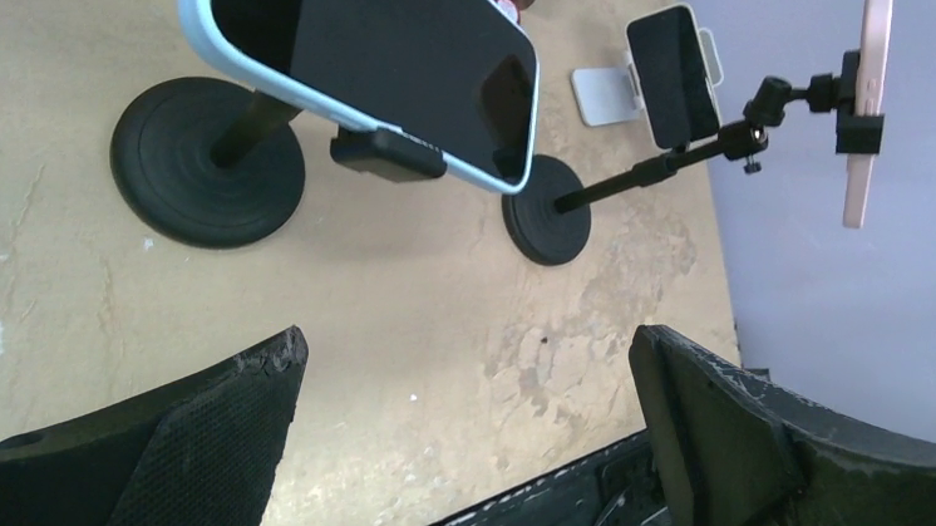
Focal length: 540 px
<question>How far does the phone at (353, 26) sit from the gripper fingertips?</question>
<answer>around 0.099 m</answer>
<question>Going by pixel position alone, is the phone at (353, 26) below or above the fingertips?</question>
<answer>above</answer>
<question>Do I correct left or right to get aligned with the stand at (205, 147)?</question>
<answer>left</answer>
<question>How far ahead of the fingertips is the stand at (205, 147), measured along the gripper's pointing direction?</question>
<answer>around 0.192 m</answer>
